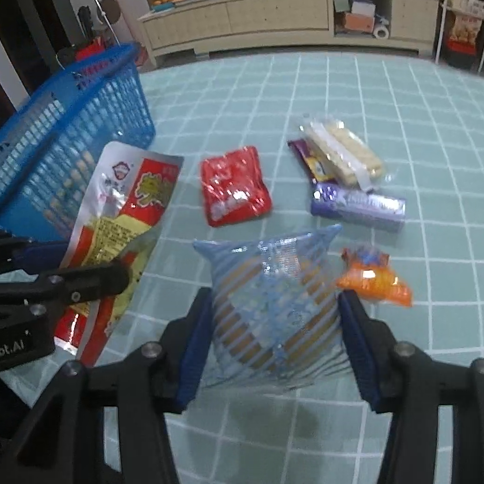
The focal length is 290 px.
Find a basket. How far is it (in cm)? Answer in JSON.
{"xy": [66, 147], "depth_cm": 17.5}
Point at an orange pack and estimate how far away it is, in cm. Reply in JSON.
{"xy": [374, 280], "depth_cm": 19.1}
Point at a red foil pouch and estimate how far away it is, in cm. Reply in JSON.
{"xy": [234, 186], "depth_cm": 26.0}
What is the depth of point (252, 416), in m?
0.156
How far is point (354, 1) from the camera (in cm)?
107.3
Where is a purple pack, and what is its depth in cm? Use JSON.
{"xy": [357, 205], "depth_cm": 22.4}
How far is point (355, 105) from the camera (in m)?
0.321
